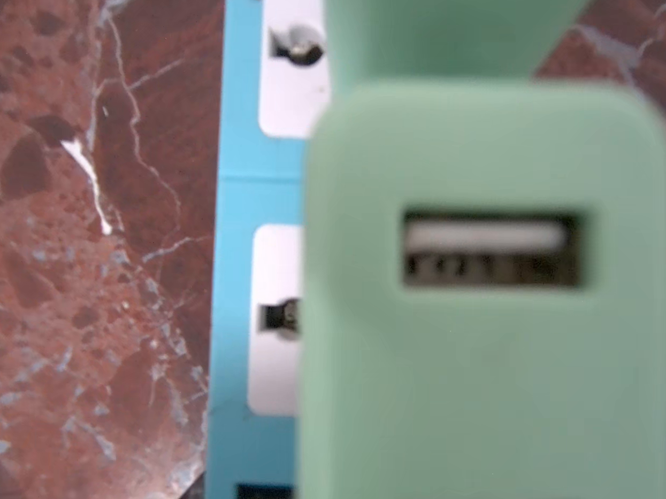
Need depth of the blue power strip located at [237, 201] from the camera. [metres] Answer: The camera sees the blue power strip located at [237, 201] at a depth of 0.071 metres.
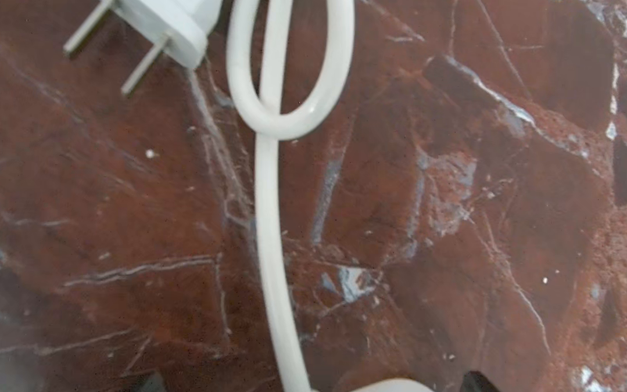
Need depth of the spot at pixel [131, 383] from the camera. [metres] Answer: The camera sees the spot at pixel [131, 383] at a depth of 0.099 metres.
